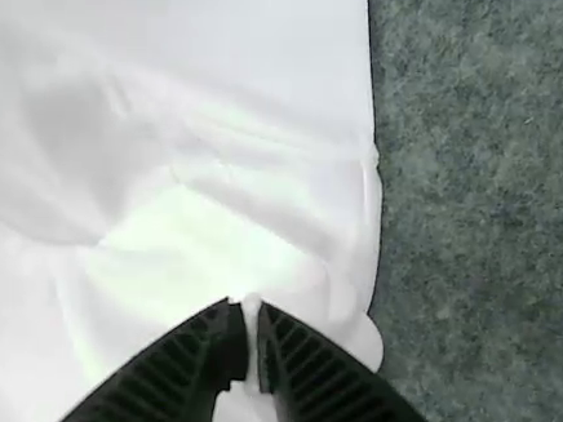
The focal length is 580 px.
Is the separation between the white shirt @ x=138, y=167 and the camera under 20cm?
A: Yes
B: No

A

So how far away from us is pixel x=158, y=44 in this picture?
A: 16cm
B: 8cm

A

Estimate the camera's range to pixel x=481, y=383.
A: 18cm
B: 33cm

A

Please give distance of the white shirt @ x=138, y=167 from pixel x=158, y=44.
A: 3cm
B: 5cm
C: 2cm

A

